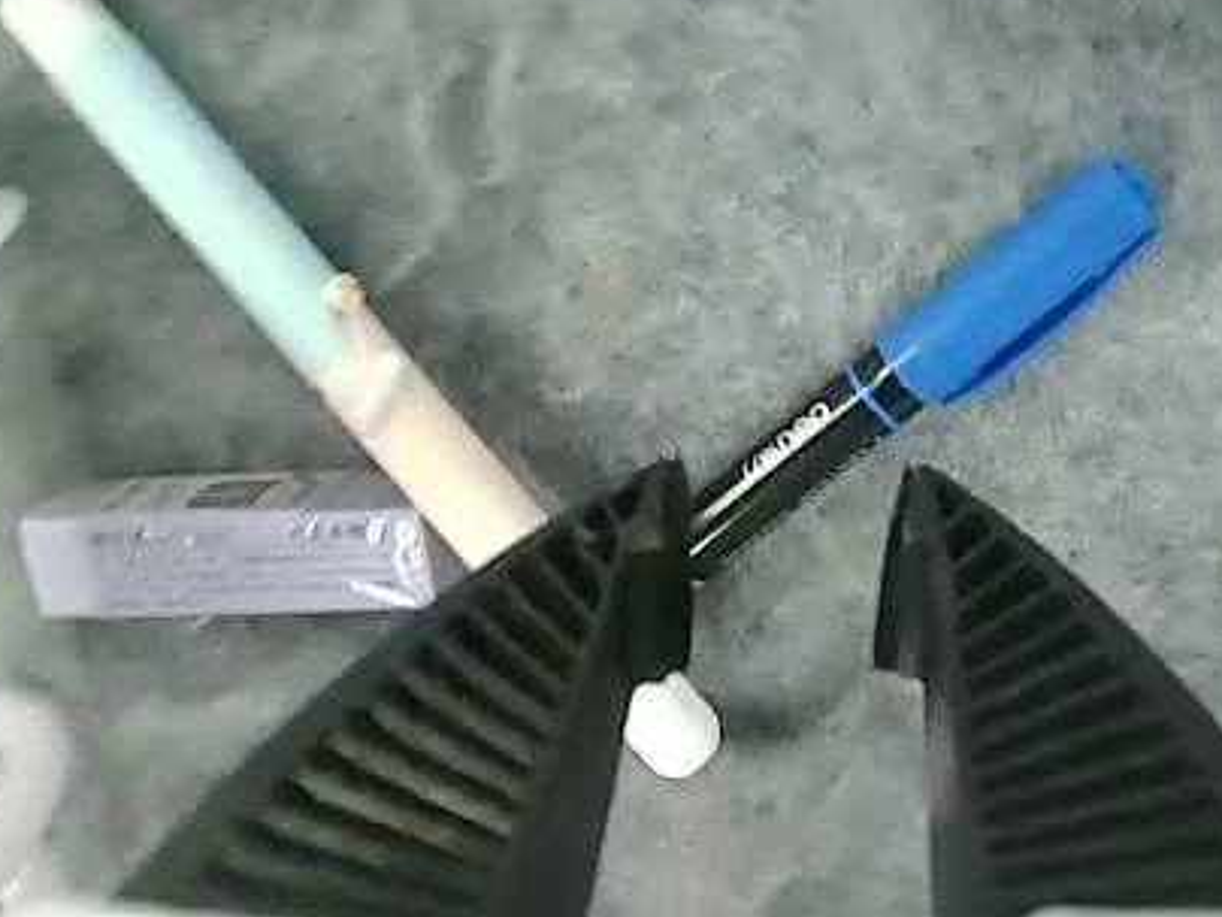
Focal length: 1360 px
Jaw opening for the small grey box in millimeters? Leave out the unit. 21
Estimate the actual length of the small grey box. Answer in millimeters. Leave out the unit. 61
